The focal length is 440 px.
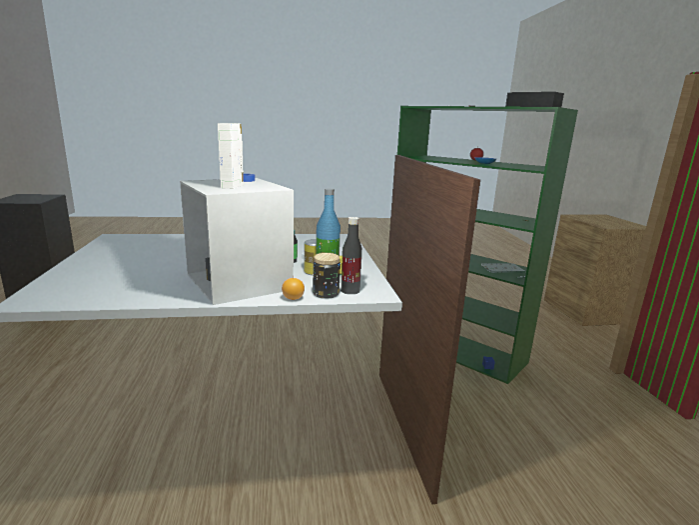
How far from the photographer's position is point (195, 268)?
142.9 centimetres

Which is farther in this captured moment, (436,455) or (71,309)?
(436,455)

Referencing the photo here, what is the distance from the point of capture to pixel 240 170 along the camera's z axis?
1265 mm

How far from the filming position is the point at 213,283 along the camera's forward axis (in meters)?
1.190

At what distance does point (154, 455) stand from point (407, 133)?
1997 mm

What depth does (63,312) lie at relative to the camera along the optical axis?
1.136m

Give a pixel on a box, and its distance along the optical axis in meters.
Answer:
(231, 155), 1.195 meters

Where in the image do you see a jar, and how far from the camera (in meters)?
(326, 275), 1.258 meters

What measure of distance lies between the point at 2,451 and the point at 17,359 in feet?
2.567

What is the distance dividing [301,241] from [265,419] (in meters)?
0.811

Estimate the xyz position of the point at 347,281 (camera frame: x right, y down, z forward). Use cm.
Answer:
(-0.9, 5.6, 131.5)

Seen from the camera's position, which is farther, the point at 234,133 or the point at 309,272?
the point at 309,272

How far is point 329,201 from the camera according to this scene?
4.372 ft

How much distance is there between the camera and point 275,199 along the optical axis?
4.010ft

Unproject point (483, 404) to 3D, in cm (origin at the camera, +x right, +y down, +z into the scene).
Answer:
(64.8, 68.5, 212.3)

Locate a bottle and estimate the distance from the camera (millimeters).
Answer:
(351, 260), 1292 millimeters

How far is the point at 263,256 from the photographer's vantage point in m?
1.251

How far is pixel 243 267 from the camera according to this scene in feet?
4.023

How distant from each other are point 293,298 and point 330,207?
30.4cm
